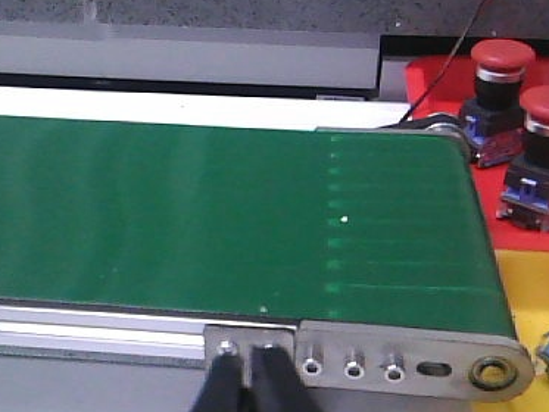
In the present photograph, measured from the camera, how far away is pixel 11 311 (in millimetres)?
265

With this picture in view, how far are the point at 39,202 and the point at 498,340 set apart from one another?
201mm

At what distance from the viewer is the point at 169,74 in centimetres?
59.2

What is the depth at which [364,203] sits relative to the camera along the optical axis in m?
0.326

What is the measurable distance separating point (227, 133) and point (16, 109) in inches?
10.25

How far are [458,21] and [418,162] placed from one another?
0.220m

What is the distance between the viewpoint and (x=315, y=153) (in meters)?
0.364

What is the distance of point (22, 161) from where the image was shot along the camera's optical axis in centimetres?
35.3

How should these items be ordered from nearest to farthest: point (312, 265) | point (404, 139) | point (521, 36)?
1. point (312, 265)
2. point (404, 139)
3. point (521, 36)

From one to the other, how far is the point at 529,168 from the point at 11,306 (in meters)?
0.286

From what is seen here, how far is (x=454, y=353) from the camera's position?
255 millimetres

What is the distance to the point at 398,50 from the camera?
0.565 meters

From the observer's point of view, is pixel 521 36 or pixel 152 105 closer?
pixel 521 36

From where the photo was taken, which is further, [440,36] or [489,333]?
[440,36]

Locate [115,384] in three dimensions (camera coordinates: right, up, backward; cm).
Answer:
(-7.2, -8.1, -32.5)

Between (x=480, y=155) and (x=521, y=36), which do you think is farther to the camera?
(x=521, y=36)

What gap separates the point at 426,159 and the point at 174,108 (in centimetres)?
26.8

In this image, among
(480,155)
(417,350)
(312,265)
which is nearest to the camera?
(417,350)

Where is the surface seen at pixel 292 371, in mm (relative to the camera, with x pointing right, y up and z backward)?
(3, -24, -104)

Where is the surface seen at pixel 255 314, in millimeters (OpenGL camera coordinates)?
(-7, -39, -263)

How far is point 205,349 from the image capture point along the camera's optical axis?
0.265 meters

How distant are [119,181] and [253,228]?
7.4 cm

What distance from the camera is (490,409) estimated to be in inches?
11.00
